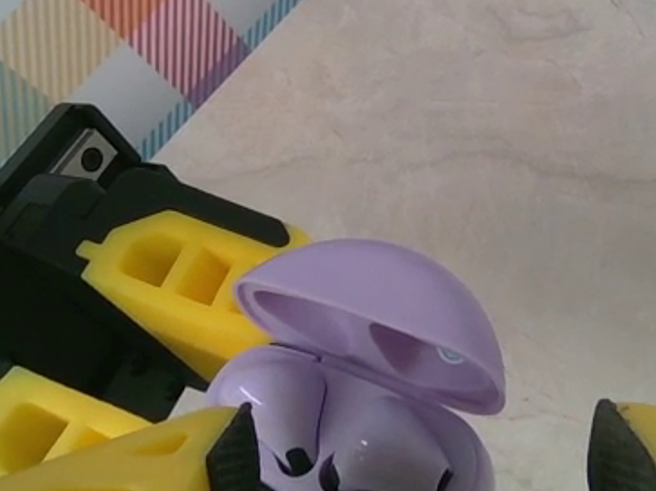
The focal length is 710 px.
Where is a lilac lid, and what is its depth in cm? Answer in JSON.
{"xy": [373, 305], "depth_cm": 10.3}
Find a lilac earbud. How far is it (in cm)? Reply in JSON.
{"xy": [389, 455], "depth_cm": 10.2}
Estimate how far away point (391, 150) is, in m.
0.527
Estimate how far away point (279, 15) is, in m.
0.782
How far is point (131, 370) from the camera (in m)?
0.162
